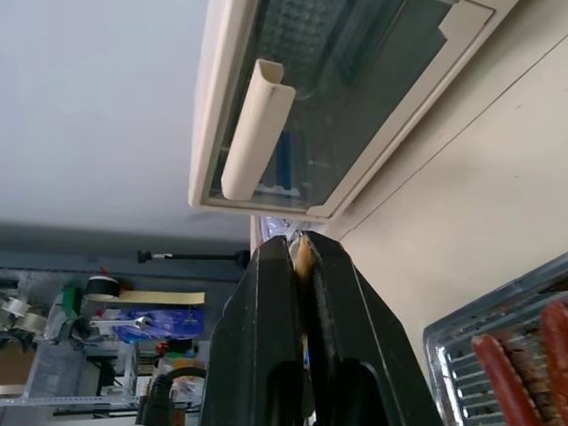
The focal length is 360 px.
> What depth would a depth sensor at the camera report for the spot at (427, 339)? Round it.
Somewhere near 25 cm.
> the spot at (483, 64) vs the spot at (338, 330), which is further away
Farther: the spot at (483, 64)
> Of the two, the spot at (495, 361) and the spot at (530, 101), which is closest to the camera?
The nearer one is the spot at (495, 361).
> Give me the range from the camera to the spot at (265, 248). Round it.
Approximately 9 cm.
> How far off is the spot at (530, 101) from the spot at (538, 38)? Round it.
I'd say 4 cm.
